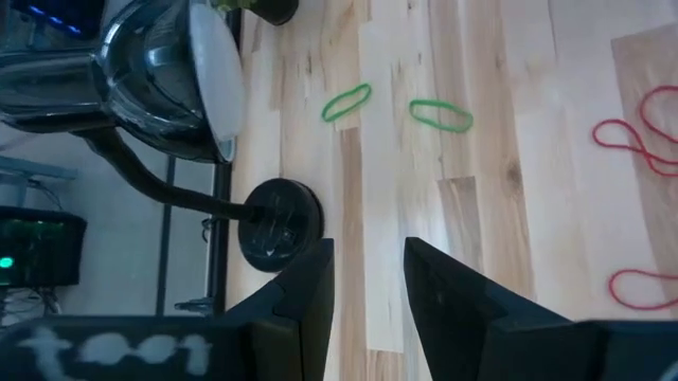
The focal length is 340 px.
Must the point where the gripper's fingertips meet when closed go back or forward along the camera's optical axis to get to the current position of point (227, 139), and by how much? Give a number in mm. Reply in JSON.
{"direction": "forward", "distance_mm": 140}

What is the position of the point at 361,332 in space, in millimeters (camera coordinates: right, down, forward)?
(23, 159, 391)

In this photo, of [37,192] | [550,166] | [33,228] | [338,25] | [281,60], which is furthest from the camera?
[37,192]

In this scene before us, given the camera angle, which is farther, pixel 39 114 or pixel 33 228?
pixel 33 228

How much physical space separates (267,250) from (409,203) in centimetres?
18.7

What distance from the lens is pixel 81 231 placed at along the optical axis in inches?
90.28

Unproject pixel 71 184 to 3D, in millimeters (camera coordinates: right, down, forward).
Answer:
(-2028, -71, 2550)

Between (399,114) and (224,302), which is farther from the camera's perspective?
(224,302)

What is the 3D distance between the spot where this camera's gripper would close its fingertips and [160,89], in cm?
19.5

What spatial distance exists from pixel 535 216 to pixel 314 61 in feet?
1.167

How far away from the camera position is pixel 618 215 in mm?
296

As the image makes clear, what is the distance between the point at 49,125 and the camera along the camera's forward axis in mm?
236

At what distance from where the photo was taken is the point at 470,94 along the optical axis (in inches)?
14.90

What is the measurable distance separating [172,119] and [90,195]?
271.5 centimetres

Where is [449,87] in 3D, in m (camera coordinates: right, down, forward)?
(0.124, -0.122, 0.392)

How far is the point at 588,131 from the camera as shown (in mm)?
318

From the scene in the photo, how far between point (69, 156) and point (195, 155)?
3.168m

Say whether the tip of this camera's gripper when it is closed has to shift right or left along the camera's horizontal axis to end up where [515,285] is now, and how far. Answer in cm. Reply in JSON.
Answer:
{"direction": "right", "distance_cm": 15.6}

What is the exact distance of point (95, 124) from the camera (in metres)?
0.243

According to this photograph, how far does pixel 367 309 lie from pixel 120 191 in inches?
92.14

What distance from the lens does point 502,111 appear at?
359mm

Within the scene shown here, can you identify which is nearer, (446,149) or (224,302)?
(446,149)

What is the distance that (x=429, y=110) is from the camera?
39.9 centimetres

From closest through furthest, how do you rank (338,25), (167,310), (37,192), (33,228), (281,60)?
(338,25), (281,60), (167,310), (33,228), (37,192)

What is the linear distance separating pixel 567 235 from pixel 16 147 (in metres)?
4.258

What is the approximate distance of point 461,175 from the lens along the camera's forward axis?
368 millimetres

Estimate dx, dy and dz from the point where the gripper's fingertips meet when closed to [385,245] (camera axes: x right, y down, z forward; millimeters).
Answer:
(40, 40, 287)
